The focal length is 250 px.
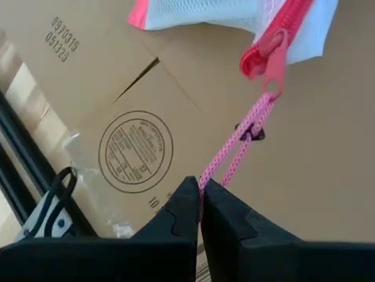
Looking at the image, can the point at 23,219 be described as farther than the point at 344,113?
Yes

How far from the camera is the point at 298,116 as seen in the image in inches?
7.94

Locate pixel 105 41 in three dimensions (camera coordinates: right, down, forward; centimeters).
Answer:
(-9.0, -10.9, 27.0)

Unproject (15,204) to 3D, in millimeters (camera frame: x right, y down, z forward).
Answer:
(-240, 89, 330)

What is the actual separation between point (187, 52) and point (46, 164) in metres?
0.227

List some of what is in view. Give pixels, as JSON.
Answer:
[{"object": "looped pink cord", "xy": [215, 176]}]

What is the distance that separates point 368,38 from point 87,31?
10.33 inches

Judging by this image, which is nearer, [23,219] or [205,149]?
[205,149]

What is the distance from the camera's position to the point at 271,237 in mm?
59

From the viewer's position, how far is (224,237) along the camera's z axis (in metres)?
0.061

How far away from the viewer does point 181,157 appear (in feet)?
0.773

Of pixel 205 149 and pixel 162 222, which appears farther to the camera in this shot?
pixel 205 149

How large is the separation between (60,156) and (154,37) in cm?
18.3

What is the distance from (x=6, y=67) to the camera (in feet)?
1.144

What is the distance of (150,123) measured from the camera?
0.248 metres

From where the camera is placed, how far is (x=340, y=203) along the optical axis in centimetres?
19.1

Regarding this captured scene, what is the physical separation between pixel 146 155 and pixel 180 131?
43 millimetres

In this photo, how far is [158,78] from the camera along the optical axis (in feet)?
0.806
